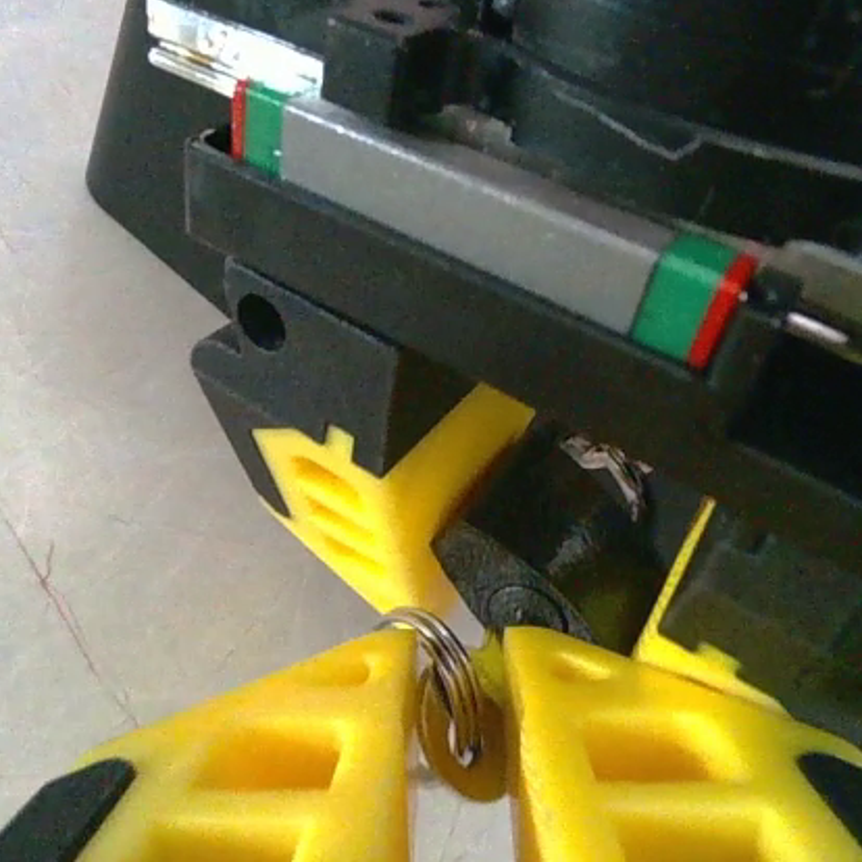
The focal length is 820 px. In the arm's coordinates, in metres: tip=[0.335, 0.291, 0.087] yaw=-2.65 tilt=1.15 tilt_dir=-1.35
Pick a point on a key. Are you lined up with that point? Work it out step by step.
Key: at (459, 765)
Going straight down, the gripper lands at: (461, 673)
Offset right in the picture ≈ 0.001 m
Offset up in the picture ≈ -0.009 m
Picture right, in the arm's axes = (cos(yaw), sin(yaw)) = (cos(-2.65), sin(-2.65)) = (-0.882, -0.472)
Picture up, in the arm's axes = (-sin(yaw), cos(yaw)) = (0.472, -0.882)
Move = offset right * picture right + offset up * picture up = 0.001 * (-0.882, -0.472) + (-0.009) * (0.472, -0.882) = (-0.005, 0.007) m
Goal = tip + move = (0.335, 0.291) + (-0.005, 0.007) = (0.330, 0.298) m
Distance to move = sqrt((-0.005)^2 + 0.007^2) = 0.009 m
Lined up (within 0.02 m)? 0.009 < 0.02, so yes
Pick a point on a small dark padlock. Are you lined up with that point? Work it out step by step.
Small dark padlock: at (567, 561)
Going straight down, the gripper lands at: (461, 673)
Offset right in the picture ≈ 0.008 m
Offset up in the picture ≈ 0.011 m
Picture right, in the arm's axes = (cos(yaw), sin(yaw)) = (cos(-2.65), sin(-2.65)) = (-0.882, -0.472)
Picture up, in the arm's axes = (-sin(yaw), cos(yaw)) = (0.472, -0.882)
Move = offset right * picture right + offset up * picture up = 0.008 * (-0.882, -0.472) + 0.011 * (0.472, -0.882) = (-0.002, -0.013) m
Goal = tip + move = (0.335, 0.291) + (-0.002, -0.013) = (0.333, 0.278) m
Distance to move = sqrt((-0.002)^2 + (-0.013)^2) = 0.013 m
Lined up (within 0.02 m)? 0.013 < 0.02, so yes
